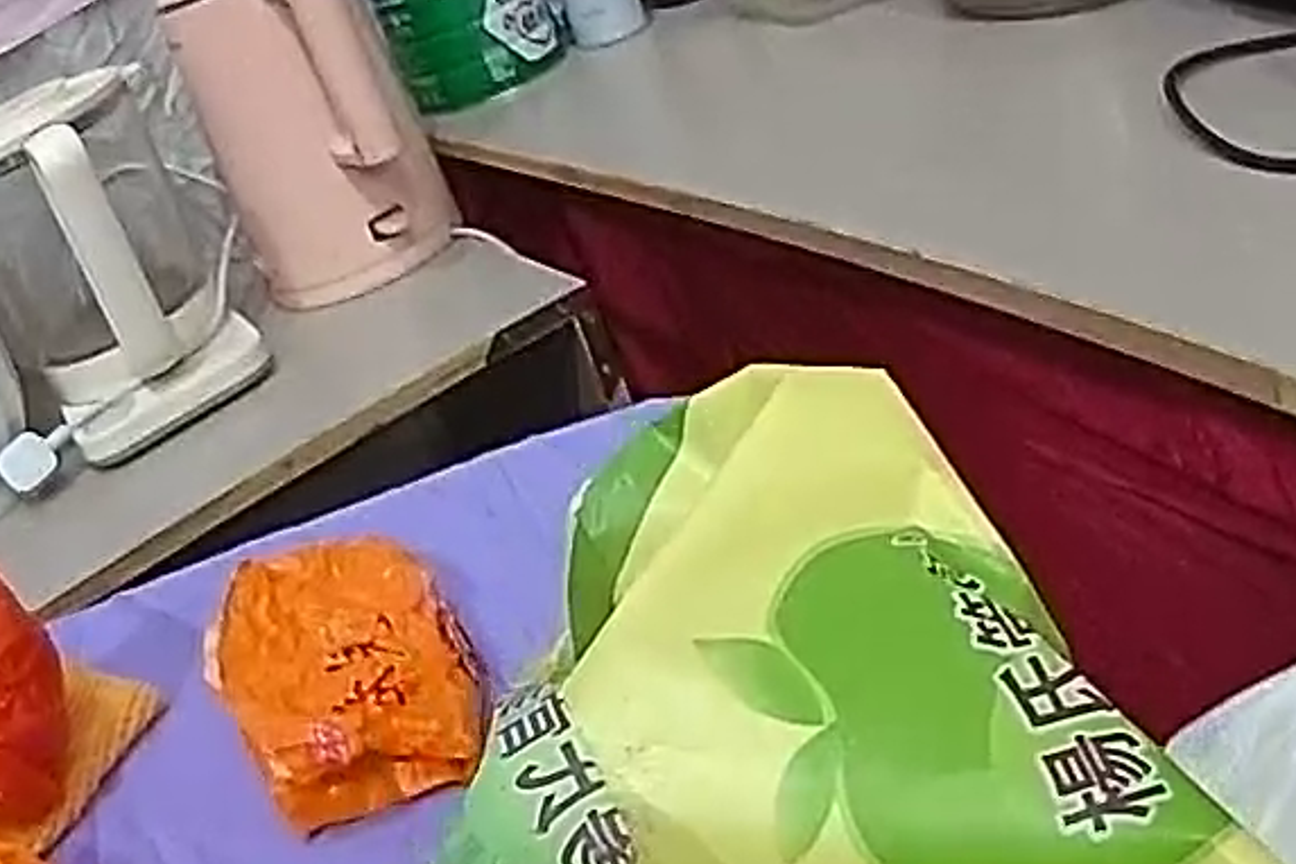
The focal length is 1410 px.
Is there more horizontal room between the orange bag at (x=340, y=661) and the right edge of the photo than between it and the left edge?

yes

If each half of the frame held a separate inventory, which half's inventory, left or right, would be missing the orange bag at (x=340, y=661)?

right

